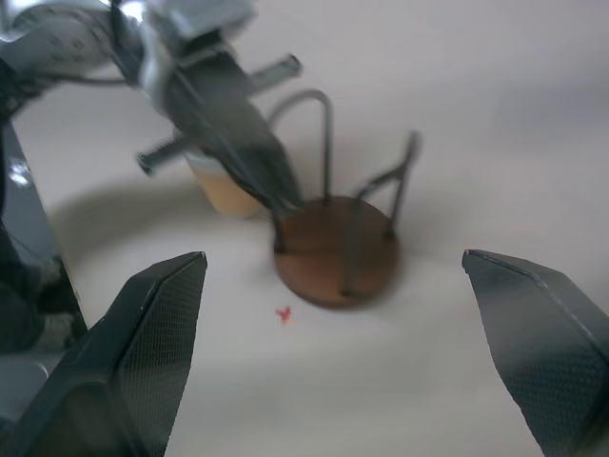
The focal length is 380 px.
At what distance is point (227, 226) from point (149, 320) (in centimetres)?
27.1

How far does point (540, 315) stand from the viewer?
0.236ft

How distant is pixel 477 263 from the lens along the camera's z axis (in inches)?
3.81

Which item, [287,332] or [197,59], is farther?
[287,332]

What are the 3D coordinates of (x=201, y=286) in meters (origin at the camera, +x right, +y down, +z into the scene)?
(-0.026, 0.015, 0.100)

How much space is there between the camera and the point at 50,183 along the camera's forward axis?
0.384 metres

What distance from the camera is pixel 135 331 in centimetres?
6.4

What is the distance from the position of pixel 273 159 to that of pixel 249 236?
11.8 cm

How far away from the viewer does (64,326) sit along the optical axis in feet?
3.242

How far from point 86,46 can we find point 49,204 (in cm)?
18.2

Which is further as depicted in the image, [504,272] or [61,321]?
[61,321]

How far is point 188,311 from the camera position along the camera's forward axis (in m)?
0.090

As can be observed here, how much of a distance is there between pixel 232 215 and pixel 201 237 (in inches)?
1.33

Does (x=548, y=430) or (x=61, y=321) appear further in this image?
(x=61, y=321)

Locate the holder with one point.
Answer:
(332, 256)

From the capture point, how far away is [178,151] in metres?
0.241

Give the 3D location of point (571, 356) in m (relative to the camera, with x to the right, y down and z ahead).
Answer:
(0.047, 0.022, 0.065)

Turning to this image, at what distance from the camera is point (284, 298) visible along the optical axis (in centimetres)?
29.8
